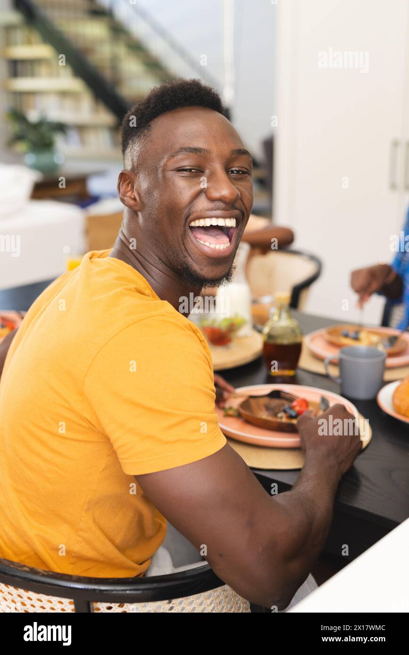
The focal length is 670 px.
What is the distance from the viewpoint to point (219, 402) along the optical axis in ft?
4.40

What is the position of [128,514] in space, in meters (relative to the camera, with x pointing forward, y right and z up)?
(0.94, -0.11, -0.27)

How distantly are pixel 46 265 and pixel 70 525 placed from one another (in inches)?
128

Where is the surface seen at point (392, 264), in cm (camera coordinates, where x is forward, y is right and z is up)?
(221, 63, 21)

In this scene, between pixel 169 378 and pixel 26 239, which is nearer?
pixel 169 378

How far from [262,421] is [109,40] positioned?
7613 millimetres

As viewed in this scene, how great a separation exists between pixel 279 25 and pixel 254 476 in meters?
3.40

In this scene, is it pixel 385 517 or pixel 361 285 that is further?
pixel 361 285

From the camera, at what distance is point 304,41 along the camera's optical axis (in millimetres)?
3586

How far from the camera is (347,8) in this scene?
3357mm

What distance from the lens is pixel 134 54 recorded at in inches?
313

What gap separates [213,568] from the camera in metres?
0.83

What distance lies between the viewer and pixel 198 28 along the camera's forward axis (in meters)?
7.93

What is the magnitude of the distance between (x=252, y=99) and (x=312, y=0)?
4.52 m

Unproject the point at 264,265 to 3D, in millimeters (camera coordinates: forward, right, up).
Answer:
(2570, 232, 242)

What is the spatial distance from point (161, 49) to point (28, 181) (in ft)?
15.1

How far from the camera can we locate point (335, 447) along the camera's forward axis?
108 cm

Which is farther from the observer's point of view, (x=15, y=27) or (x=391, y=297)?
(x=15, y=27)

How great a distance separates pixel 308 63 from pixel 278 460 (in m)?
3.01

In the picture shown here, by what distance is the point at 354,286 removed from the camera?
1971mm

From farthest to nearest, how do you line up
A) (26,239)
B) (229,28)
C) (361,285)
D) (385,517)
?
(229,28) → (26,239) → (361,285) → (385,517)

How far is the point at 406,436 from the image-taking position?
1.21 meters

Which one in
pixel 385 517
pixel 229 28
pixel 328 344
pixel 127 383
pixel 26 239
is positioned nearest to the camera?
pixel 127 383
